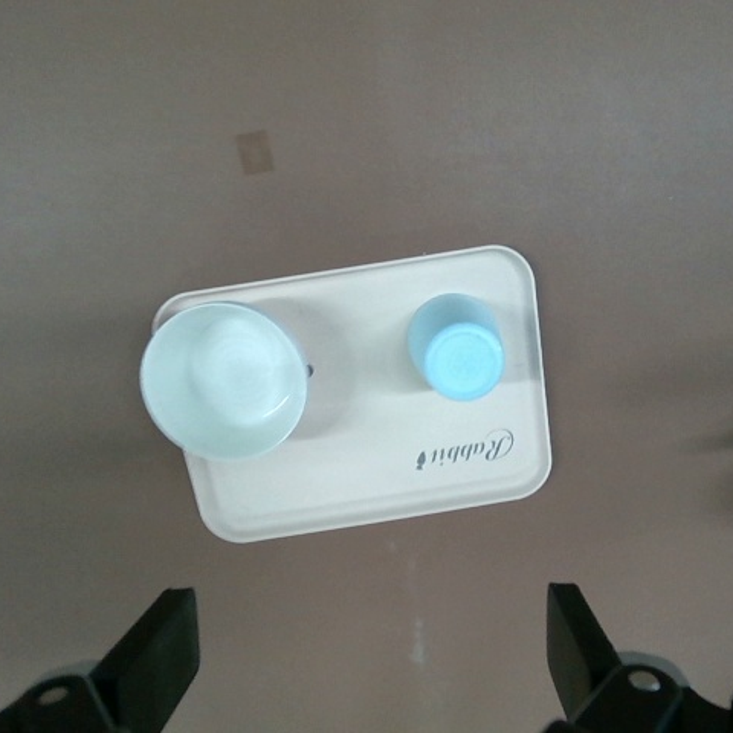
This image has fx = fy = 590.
Q1. Still short of the light blue cup at (454, 335) after the jaws advance 10 cm straight ahead? (yes/no)
A1. yes

Q2. Could you tell me the side and height adjustment to line the gripper up with the light blue cup at (454, 335) (centimeters)?
A2. right: 3.8; up: 6.7

